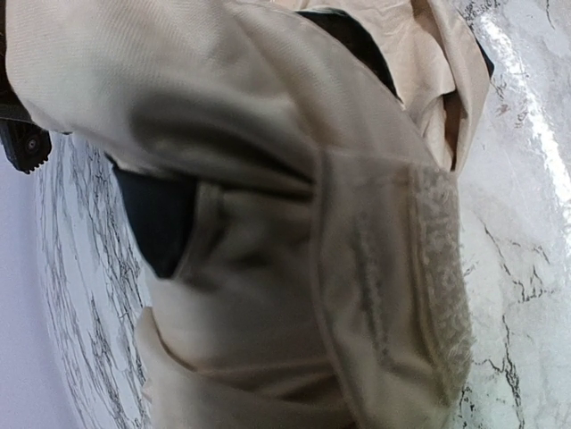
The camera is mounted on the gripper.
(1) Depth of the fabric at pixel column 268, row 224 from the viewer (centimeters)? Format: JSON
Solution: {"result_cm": 6.0}
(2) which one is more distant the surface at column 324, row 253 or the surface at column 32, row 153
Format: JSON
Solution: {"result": "surface at column 32, row 153"}
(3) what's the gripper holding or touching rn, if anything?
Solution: looks like a beige garment
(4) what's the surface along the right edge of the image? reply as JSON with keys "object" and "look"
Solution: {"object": "tabletop", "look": "white marble pattern with dark veins"}
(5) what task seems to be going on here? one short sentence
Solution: The robot seems to be handling or folding a piece of clothing on a table.
